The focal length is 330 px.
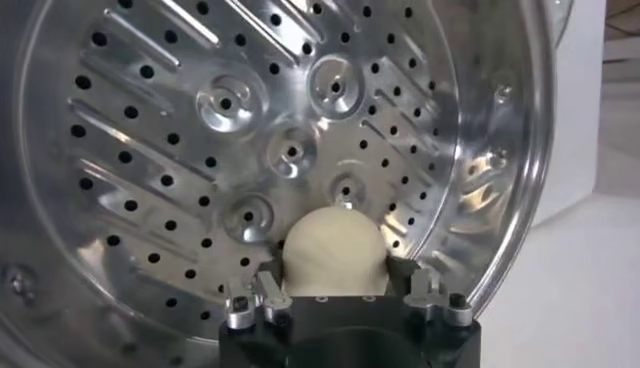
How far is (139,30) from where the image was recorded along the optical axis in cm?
16.8

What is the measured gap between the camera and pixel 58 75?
0.522 feet

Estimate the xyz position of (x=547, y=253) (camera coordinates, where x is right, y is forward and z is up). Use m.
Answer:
(0.365, 0.529, -0.103)

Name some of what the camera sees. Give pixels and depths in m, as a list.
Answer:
- perforated tray (240,150): 0.206 m
- baozi (332,252): 0.226 m

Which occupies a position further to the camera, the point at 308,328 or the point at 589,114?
the point at 589,114

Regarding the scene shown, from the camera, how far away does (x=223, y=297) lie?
227mm

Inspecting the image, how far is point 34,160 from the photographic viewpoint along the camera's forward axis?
16.5 cm

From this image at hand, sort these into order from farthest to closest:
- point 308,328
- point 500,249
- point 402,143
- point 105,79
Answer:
point 402,143 > point 500,249 > point 105,79 > point 308,328

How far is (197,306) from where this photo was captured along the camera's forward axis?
8.69 inches

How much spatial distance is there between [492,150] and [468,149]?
0.024 meters

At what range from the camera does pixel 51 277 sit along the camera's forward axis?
168 millimetres

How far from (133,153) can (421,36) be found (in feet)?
0.668

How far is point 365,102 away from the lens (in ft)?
0.756

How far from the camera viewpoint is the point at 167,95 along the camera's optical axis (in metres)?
0.182

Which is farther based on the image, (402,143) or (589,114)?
(589,114)

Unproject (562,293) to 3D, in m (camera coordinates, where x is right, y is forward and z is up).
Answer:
(0.337, 0.458, -0.145)

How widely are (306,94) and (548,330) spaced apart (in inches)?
17.00

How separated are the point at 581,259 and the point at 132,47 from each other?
626mm
